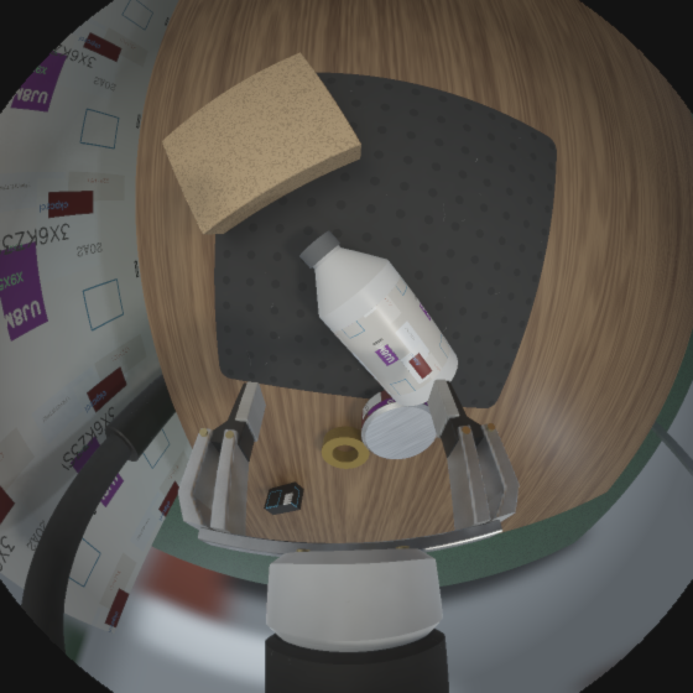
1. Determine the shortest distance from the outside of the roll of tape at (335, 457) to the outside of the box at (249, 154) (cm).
24.6
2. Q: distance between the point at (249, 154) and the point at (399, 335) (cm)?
18.0
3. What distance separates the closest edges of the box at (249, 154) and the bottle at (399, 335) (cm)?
5.1
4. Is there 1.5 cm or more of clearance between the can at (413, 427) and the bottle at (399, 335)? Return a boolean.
false
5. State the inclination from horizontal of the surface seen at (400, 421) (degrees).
0
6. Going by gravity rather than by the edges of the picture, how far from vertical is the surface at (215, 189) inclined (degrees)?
90
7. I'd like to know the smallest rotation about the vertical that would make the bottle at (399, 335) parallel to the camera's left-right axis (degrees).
50
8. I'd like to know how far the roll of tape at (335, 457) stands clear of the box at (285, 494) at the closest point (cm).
8.9
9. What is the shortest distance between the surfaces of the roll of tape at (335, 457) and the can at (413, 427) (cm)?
0.5
